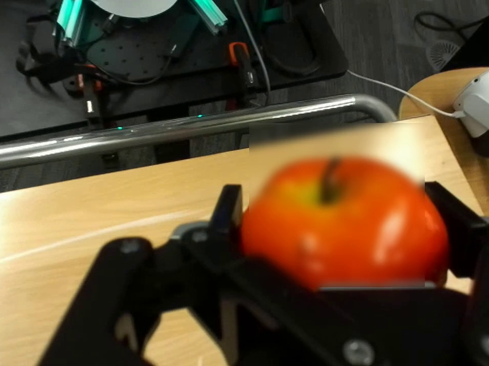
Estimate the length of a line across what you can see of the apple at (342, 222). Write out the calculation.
Actual span ≈ 7.3 cm
Endpoints: (240, 227), (441, 218)
Span in the image = √((441 - 240)² + (227 - 218)²) = 201 px
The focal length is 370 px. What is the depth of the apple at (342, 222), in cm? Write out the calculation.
Depth = focal length · actual span / span in the image = 370 · 7.3 / 201 = 13.4 cm
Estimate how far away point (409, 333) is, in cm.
8.0
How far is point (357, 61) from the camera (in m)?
1.678
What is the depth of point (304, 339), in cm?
7.2
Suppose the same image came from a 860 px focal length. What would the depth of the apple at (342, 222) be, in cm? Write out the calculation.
Depth = focal length · actual span / span in the image = 860 · 7.3 / 201 = 31.2 cm
